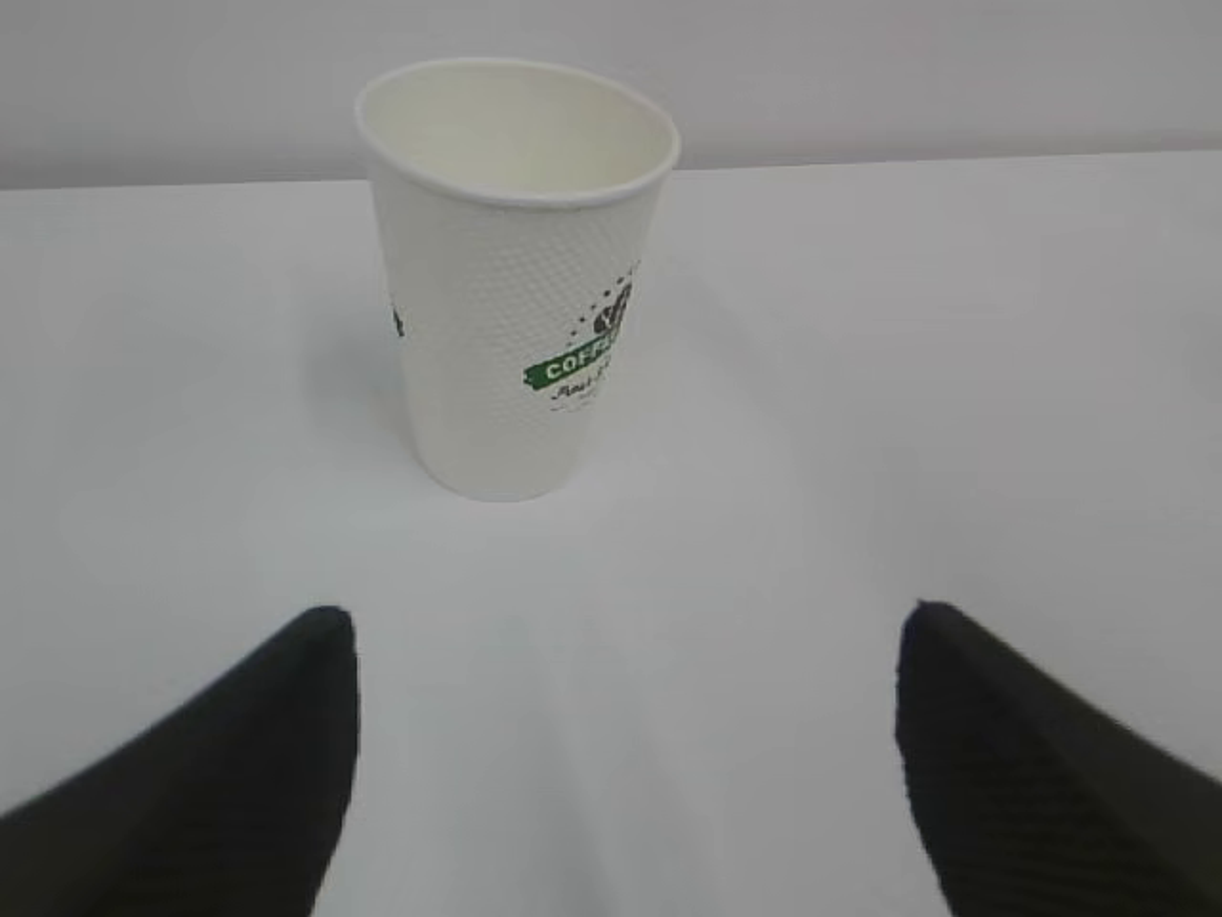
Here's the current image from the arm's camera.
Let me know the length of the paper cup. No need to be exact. 13 cm.
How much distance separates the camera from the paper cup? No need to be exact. 24 cm.
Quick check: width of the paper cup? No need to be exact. 7 cm.
